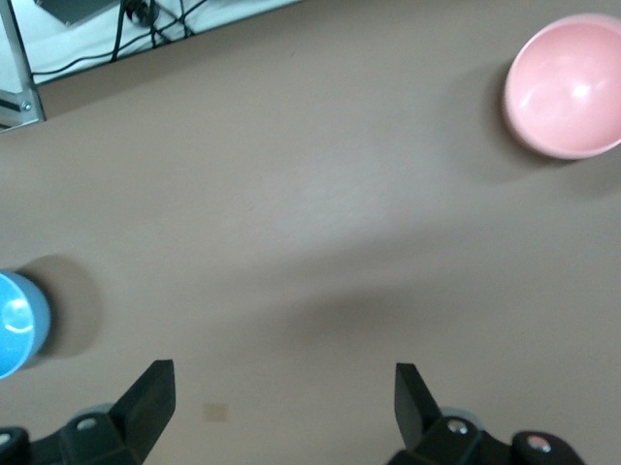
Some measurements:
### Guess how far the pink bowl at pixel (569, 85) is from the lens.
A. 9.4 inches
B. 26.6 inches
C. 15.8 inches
C. 15.8 inches

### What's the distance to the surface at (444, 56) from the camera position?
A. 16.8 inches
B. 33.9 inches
A. 16.8 inches

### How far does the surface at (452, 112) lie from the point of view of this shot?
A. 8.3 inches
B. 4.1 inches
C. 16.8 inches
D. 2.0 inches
C. 16.8 inches

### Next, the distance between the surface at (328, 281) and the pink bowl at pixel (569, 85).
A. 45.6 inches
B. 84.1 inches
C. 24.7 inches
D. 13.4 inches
D. 13.4 inches

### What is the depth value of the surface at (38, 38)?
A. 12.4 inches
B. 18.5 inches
B. 18.5 inches

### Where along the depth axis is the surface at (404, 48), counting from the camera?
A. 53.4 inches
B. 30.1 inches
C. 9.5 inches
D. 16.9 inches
D. 16.9 inches

